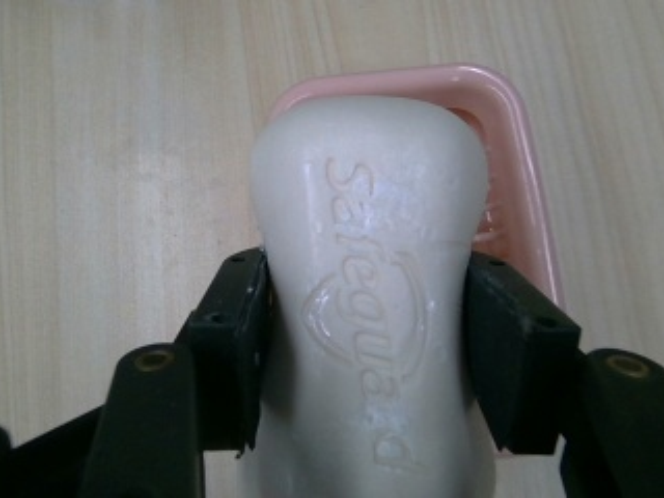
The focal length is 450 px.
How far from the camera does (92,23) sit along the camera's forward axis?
0.193 m

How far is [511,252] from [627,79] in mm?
99

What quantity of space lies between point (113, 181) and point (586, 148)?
0.613ft

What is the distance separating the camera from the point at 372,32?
0.619 feet

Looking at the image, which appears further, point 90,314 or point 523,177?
point 90,314

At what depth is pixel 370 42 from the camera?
0.188 m

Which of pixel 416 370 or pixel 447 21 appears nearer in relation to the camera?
pixel 416 370

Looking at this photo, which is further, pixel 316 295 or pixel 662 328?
pixel 662 328

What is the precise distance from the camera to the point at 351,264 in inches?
2.87

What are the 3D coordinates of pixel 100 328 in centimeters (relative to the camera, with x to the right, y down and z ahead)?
(-8.7, 3.0, 16.7)

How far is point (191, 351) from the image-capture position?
63 mm

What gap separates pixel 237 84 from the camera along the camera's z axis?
0.608ft

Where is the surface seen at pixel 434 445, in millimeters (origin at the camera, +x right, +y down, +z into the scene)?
(15, 29, 68)

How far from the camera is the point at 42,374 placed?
16.4 centimetres

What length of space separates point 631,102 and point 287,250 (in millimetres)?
173

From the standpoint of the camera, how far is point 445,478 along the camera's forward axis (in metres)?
0.068

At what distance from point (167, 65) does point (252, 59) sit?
36 mm
